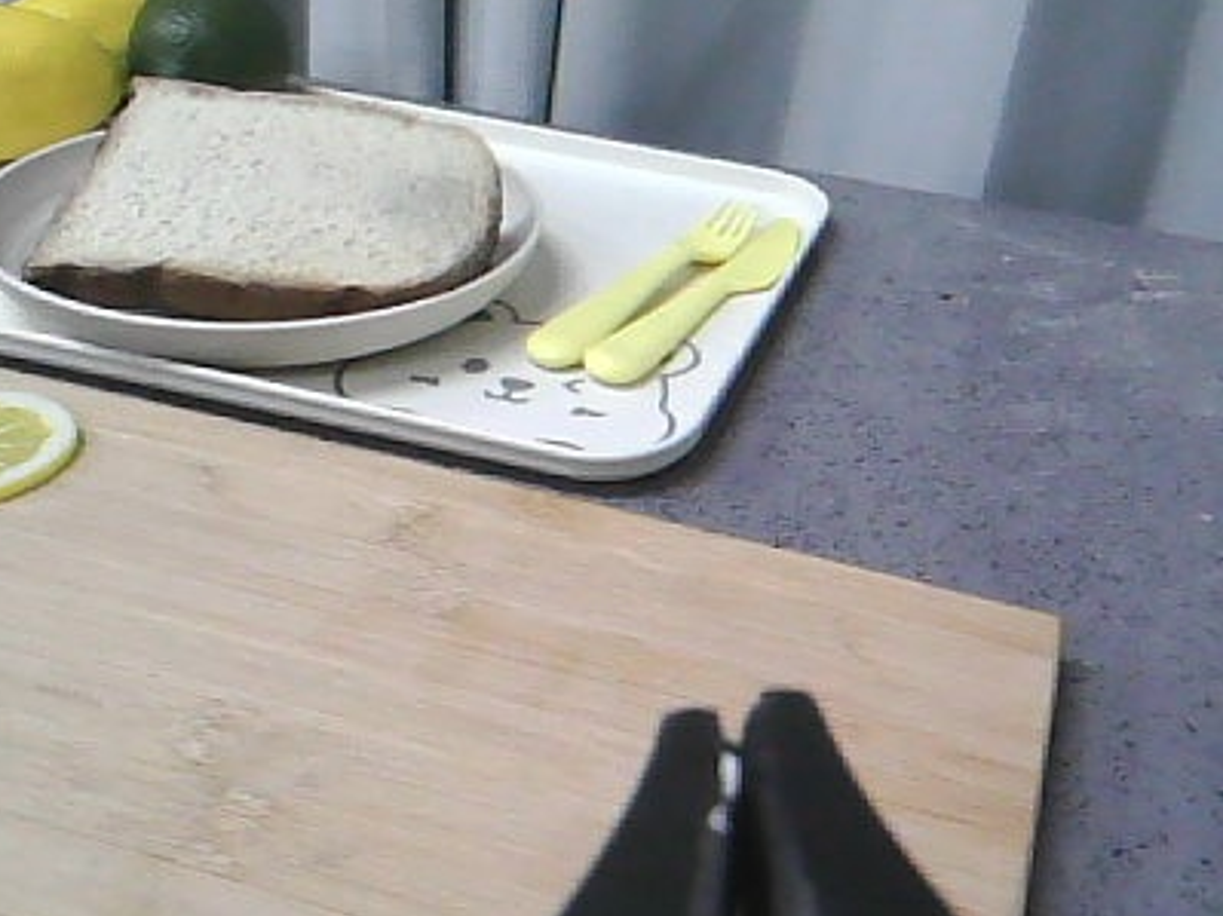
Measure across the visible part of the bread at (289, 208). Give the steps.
Physical size ≈ 13.8 cm
Edge pixels: (79, 189), (497, 228)
Size in pixels = √((497 - 79)² + (228 - 189)²) = 420 px
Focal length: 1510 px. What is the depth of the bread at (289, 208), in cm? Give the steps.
Depth = focal length × physical size / size in pixels = 1510 × 13.8 / 420 = 49.6 cm
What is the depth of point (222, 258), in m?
0.490
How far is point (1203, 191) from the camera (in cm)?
73.9
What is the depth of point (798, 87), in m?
0.771
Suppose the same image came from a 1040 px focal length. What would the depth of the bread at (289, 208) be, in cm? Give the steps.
Depth = focal length × physical size / size in pixels = 1040 × 13.8 / 420 = 34.2 cm
